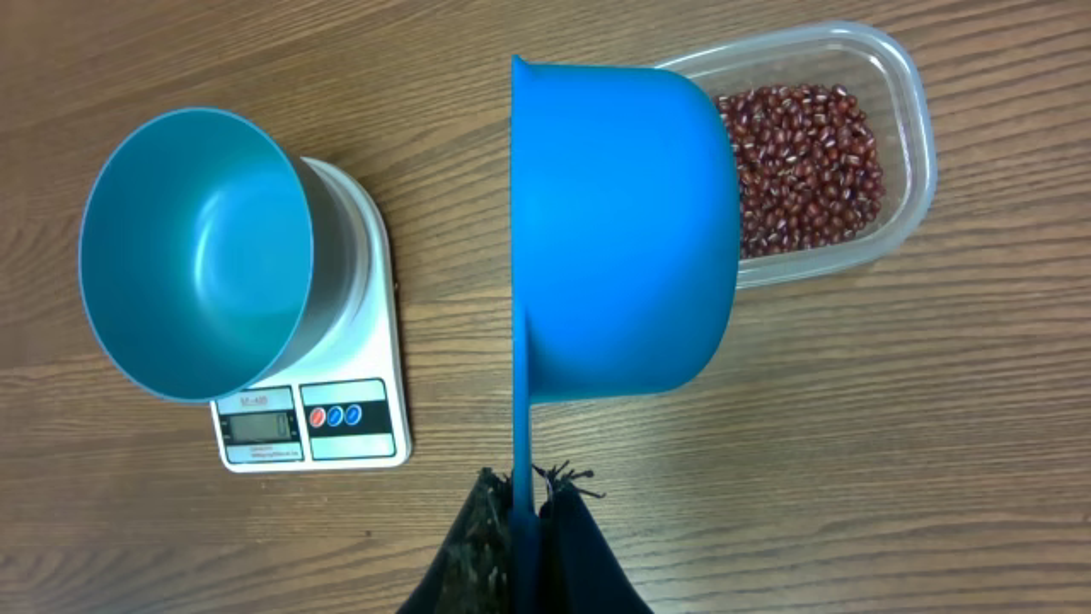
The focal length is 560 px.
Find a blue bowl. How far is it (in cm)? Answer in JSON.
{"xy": [210, 270], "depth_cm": 38.5}
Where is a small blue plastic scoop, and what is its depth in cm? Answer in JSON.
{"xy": [623, 161], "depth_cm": 9.6}
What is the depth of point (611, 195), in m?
0.09
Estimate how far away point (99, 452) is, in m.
0.46
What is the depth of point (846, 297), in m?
0.32
